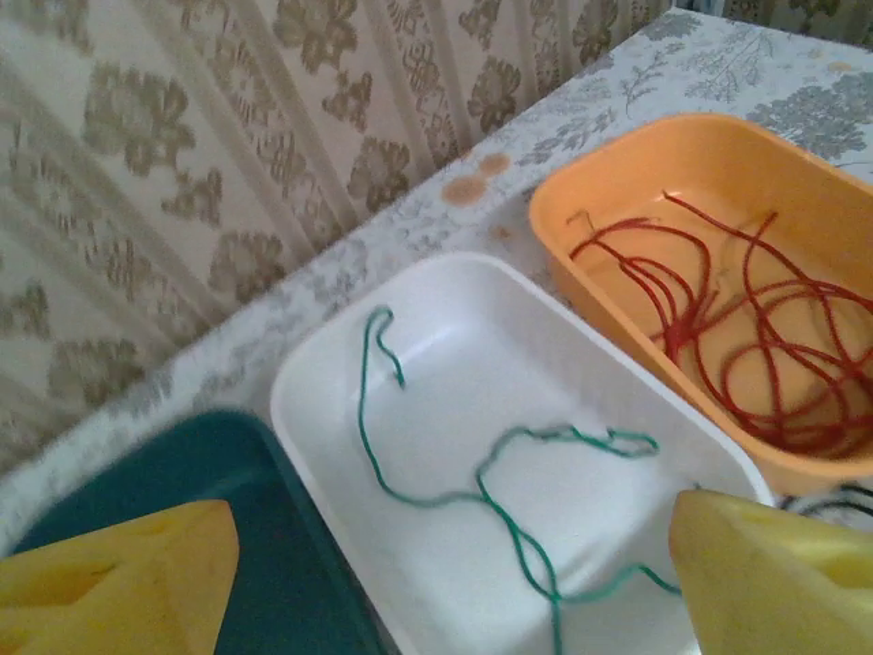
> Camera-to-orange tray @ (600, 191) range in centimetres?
37.8 cm
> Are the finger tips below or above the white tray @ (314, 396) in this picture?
below
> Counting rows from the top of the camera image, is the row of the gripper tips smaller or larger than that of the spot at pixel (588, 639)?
smaller
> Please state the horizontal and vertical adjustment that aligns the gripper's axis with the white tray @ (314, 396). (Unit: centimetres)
left: 8.0 cm, then down: 10.8 cm
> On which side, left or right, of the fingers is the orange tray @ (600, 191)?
right
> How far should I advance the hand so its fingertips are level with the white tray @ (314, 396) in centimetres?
20.6 cm
